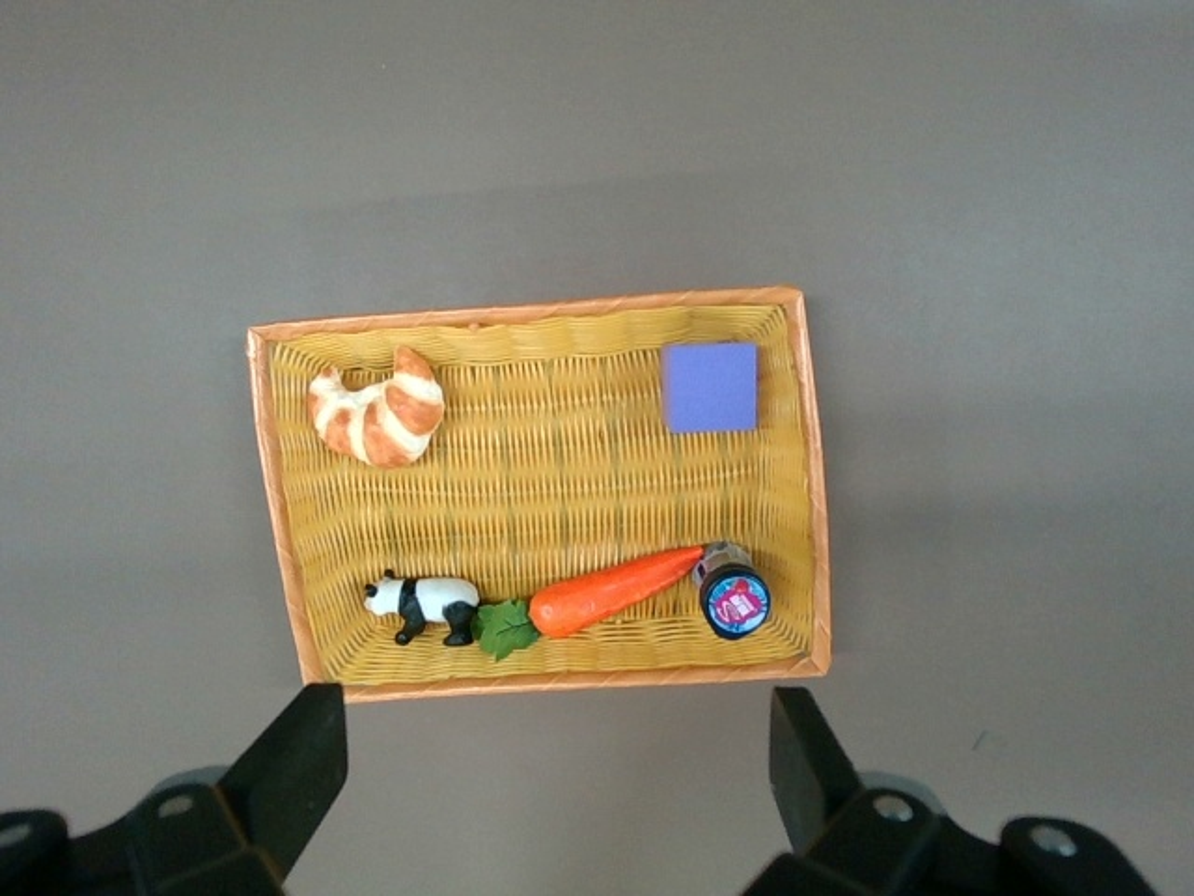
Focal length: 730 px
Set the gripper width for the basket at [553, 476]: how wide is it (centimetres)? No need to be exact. 28 centimetres
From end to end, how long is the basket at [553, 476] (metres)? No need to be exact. 0.40 metres
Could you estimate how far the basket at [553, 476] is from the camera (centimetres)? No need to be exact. 58 centimetres
